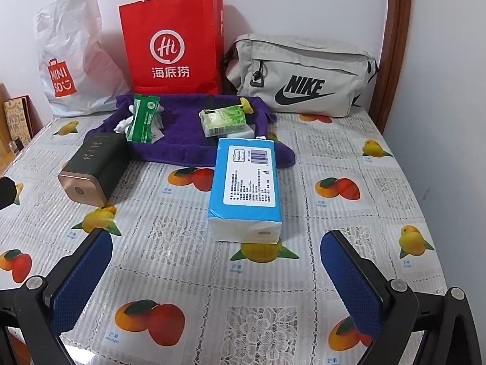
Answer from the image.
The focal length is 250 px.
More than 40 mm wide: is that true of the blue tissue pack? Yes
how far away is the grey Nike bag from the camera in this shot 516 mm
